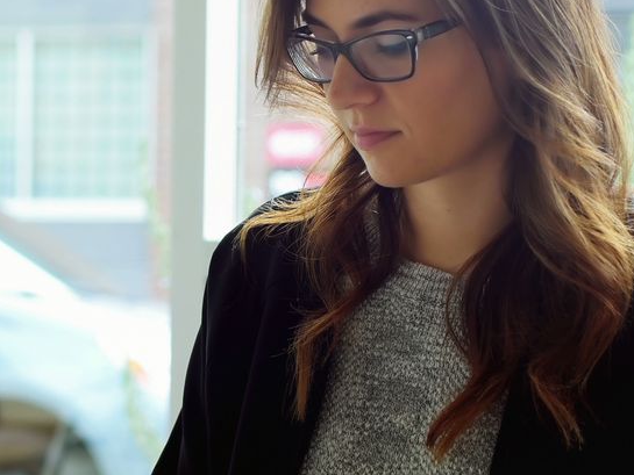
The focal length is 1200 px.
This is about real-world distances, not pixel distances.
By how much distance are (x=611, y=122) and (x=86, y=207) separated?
4.41 ft

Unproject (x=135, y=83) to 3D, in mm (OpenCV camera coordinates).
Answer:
(-370, -316, 2417)

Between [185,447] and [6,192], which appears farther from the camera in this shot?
[6,192]

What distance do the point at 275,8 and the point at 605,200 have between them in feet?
1.44

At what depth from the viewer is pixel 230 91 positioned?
1.97 m

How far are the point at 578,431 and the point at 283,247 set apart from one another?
440mm

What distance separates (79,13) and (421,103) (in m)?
1.33

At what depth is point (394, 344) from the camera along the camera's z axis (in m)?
1.40

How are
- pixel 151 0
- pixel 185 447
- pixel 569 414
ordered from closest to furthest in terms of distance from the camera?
pixel 569 414 → pixel 185 447 → pixel 151 0

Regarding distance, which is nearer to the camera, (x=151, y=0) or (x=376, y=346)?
(x=376, y=346)

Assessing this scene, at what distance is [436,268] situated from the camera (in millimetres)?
1425

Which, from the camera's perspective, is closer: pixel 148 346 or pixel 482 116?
pixel 482 116

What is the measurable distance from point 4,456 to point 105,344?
0.33 m

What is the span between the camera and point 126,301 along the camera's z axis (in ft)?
7.94

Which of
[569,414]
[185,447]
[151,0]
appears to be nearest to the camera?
[569,414]

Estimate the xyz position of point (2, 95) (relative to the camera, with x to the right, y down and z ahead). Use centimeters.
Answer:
(-66, -30, 246)

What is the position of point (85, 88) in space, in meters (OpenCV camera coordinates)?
(-0.47, -0.31, 2.42)

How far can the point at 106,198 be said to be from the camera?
2.45 m

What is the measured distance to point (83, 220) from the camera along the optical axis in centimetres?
245

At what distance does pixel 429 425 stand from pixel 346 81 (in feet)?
1.27

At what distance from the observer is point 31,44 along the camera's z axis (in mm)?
2434

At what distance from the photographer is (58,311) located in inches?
95.9

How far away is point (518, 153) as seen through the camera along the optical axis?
1372 mm
